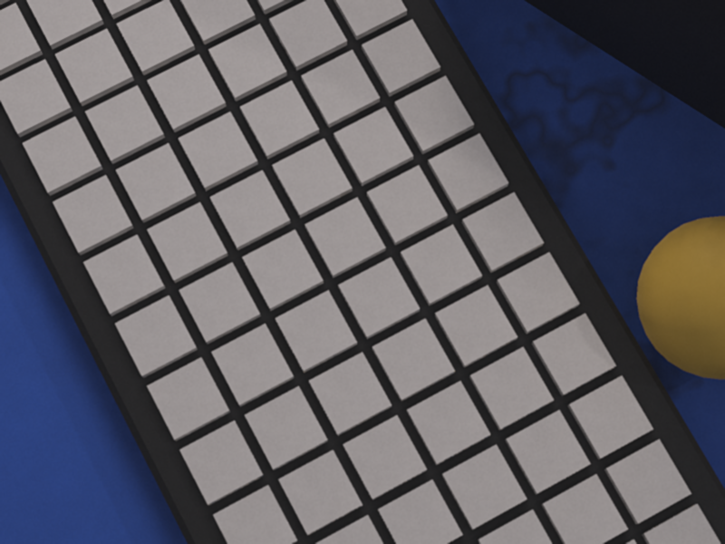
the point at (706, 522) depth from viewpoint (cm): 37.8
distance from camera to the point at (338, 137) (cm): 40.1
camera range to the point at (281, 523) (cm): 37.7
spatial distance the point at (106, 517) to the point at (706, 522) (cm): 15.8
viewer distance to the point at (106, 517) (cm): 39.5
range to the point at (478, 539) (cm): 38.0
